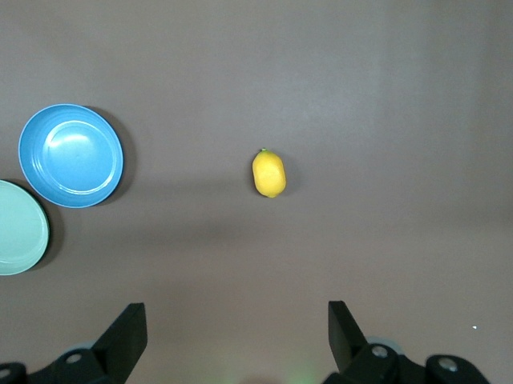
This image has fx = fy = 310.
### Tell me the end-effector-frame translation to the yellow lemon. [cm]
Relative to the jaws and in their own frame, the yellow lemon is 3.2 cm right, 6.5 cm up and 40.5 cm forward.

